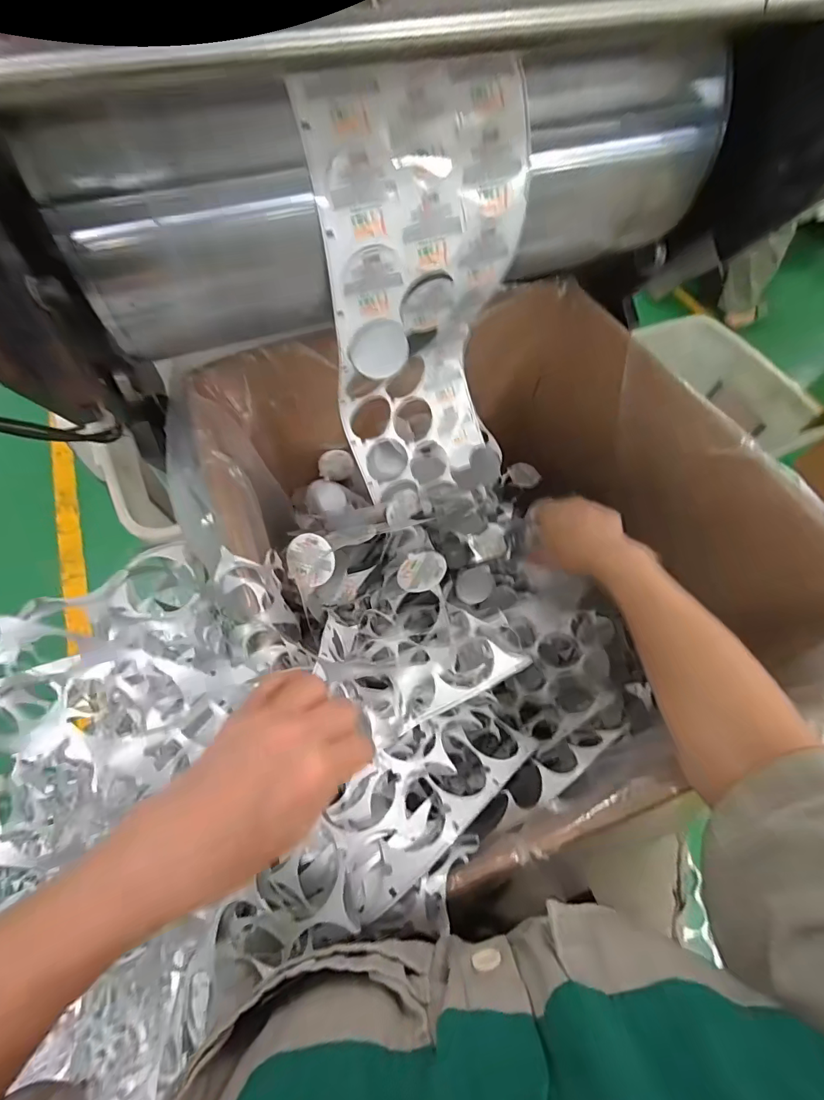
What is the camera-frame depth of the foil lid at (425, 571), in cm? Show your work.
Opposite edges: (397, 571), (446, 571)
Physical size across the view ≈ 5.2 cm
Apparent size = 446 - 397 = 49 px
Focal length ≈ 450 px
Depth = focal length × physical size / apparent size = 450 × 5.2 / 49 = 47.8 cm
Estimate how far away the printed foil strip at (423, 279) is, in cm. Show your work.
Opposite edges: (412, 63), (478, 485)
Physical size across the view ≈ 43.1 cm
Apparent size = √((478 - 412)² + (485 - 63)²) = 427 px
Depth = focal length × physical size / apparent size = 450 × 43.1 / 427 = 45.4 cm
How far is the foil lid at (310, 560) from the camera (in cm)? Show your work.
Opposite edges: (310, 533), (310, 588)
Physical size across the view ≈ 5.7 cm
Apparent size = 588 - 533 = 55 px
Depth = focal length × physical size / apparent size = 450 × 5.7 / 55 = 46.6 cm
